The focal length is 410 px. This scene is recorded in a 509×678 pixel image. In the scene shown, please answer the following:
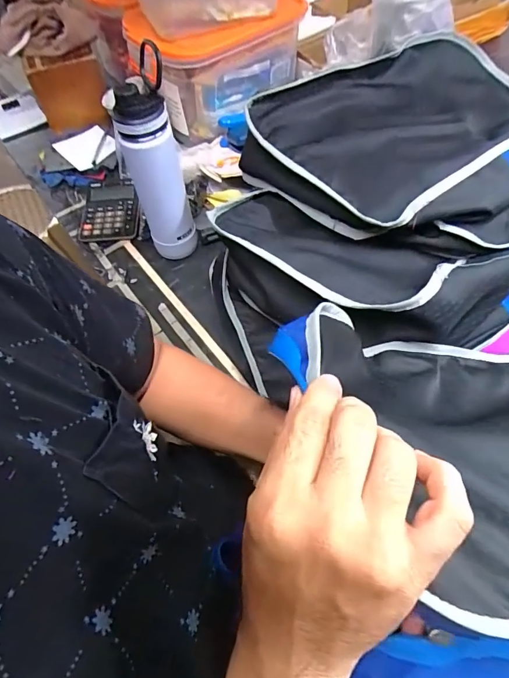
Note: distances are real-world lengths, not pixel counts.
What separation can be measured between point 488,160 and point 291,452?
0.48 meters

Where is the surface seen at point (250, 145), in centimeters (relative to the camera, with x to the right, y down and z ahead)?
(-0.6, -27.8, 58.7)

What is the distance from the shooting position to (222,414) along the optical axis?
406 mm

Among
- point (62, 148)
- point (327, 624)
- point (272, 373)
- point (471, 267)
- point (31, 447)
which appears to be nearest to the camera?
point (327, 624)

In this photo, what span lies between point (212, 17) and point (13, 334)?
82.2 cm

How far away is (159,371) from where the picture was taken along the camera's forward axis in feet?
1.42

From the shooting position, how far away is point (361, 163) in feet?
1.74

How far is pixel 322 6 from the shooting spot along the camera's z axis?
1026 millimetres

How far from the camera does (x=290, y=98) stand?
58.1cm

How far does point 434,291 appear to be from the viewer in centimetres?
37.8

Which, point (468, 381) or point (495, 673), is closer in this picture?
point (495, 673)

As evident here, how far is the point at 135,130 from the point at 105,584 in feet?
1.65

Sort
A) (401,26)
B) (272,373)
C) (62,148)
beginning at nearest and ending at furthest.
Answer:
(272,373), (401,26), (62,148)

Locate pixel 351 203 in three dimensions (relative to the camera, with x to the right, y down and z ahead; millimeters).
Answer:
(114, -160, 482)

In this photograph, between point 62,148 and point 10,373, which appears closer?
point 10,373

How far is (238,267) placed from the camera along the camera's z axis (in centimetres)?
52.7

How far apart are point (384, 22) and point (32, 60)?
690mm

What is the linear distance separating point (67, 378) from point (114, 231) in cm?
55.0

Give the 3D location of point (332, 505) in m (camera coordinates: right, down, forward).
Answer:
(0.034, 0.071, 0.176)

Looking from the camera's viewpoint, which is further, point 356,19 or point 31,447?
point 356,19

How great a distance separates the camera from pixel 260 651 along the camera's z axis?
20.1 centimetres

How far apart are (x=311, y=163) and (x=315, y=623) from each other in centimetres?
48.5

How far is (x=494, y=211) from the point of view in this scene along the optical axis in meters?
0.47
